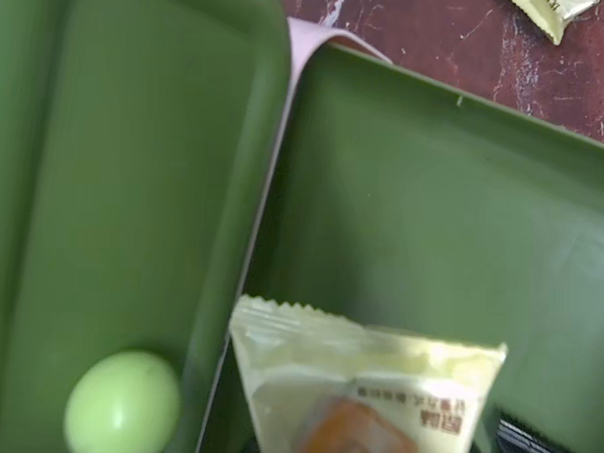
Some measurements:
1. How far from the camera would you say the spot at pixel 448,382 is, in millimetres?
78
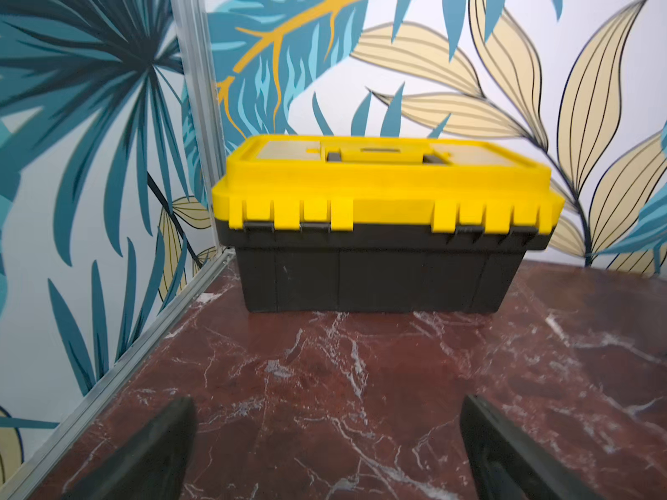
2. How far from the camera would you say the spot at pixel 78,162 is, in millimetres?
274
